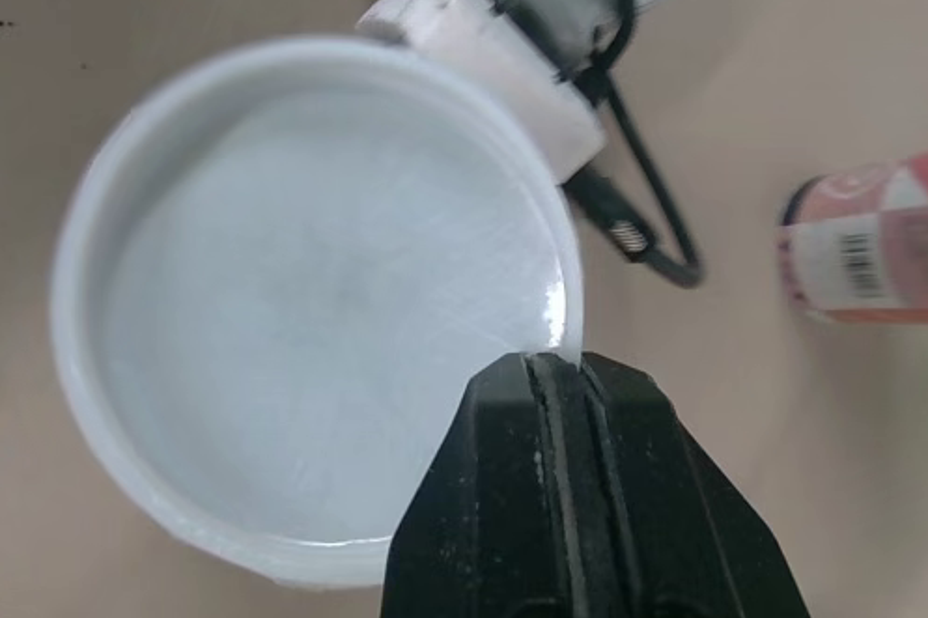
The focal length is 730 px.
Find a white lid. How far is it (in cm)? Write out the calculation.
Position in the image: (316, 232)
Endpoints: (127, 491), (481, 91)
Apparent span = √((481 − 127)² + (491 − 91)²) = 534 px
Real span ≈ 6.9 cm
Depth = focal length × real span ÷ apparent span = 730 × 6.9 ÷ 534 = 9.4 cm
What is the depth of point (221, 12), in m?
0.223
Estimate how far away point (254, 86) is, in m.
0.096
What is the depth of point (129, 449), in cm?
9.0
